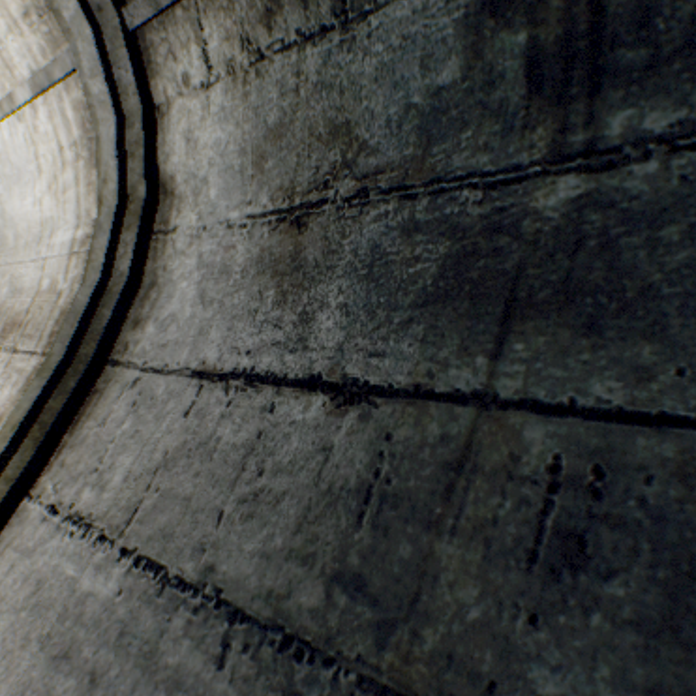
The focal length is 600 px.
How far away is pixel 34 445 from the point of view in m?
1.32

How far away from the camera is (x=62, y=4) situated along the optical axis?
4.83ft

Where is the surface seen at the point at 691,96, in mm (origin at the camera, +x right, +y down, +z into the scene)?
(388, -283, 679)

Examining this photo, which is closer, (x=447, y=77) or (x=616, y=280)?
(x=616, y=280)

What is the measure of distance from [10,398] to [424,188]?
4.41ft

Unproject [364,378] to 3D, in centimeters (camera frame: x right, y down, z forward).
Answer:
(3, 4, 87)

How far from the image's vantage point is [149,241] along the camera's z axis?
4.87 ft

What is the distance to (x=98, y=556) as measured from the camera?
102cm

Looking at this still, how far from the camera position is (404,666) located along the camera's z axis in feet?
1.98

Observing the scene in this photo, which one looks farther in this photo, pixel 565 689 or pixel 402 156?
pixel 402 156

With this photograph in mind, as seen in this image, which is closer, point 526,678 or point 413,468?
point 526,678

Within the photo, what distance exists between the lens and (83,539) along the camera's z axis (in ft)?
3.51

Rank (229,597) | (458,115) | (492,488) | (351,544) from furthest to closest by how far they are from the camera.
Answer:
(458,115) > (229,597) > (351,544) > (492,488)

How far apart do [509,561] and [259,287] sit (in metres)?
0.71

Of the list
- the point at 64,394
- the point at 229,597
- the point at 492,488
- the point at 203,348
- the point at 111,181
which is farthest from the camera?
the point at 111,181

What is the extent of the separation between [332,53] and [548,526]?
34.5 inches

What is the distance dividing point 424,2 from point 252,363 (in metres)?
0.64

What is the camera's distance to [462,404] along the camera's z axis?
0.74 meters

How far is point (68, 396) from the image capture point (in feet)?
4.45

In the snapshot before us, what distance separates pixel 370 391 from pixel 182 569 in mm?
382

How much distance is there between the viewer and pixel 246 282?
1173 mm

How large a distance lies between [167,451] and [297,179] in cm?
55

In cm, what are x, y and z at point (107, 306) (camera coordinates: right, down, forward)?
(-57, -10, 145)
